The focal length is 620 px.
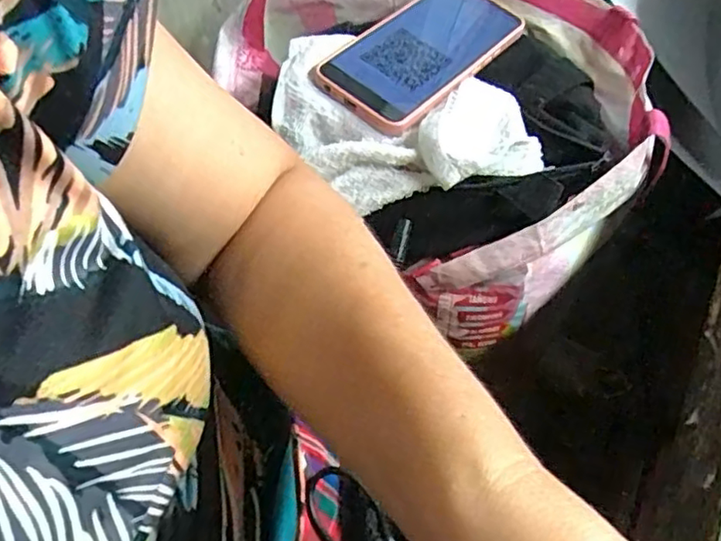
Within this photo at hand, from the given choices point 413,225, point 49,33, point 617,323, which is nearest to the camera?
point 49,33

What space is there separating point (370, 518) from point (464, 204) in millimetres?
190

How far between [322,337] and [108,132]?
10.3 cm

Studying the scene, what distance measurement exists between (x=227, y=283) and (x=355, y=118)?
183 millimetres

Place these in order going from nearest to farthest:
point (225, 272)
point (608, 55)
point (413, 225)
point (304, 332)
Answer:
point (304, 332) → point (225, 272) → point (413, 225) → point (608, 55)

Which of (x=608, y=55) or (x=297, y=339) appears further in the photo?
(x=608, y=55)

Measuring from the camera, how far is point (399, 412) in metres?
0.191

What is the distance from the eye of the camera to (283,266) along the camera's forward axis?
0.853ft

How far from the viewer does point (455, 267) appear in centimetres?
39.0

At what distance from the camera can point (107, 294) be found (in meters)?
0.211

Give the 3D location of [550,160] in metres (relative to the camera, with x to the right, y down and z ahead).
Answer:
(0.129, -0.075, 0.406)

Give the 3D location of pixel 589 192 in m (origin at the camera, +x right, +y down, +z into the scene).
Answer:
(0.147, -0.050, 0.382)

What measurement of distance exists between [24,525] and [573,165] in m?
0.349

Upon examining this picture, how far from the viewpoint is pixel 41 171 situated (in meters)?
0.192

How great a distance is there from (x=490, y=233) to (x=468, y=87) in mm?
118

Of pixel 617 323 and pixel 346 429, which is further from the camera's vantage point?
pixel 617 323

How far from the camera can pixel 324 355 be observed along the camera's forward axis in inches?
9.14

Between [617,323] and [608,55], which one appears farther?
[617,323]

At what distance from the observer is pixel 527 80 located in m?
0.418

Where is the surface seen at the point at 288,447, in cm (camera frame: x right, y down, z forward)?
(-3.5, 8.7, 31.3)

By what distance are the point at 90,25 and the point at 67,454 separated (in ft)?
0.434

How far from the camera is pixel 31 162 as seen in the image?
189 mm

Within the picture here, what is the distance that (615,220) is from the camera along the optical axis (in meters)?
0.454
